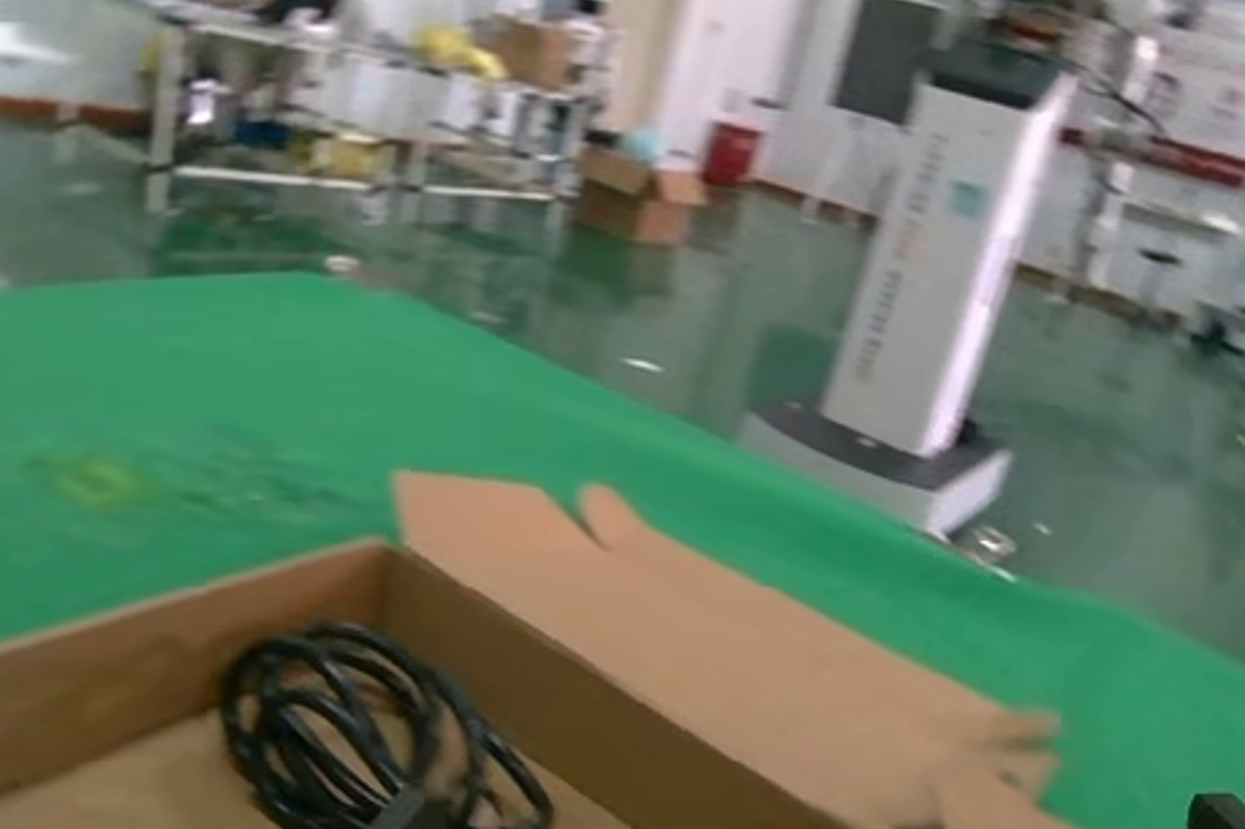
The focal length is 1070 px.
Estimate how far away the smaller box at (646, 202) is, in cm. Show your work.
Actual size ≈ 61.9 cm
Edge pixels: (582, 187), (693, 213)
Apparent size = √((693 - 582)² + (213 - 187)²) = 114 px
Depth = focal length × actual size / apparent size = 1070 × 61.9 / 114 = 581.0 cm
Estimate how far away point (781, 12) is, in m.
7.150
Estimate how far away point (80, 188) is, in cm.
412.4
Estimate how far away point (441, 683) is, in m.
0.370
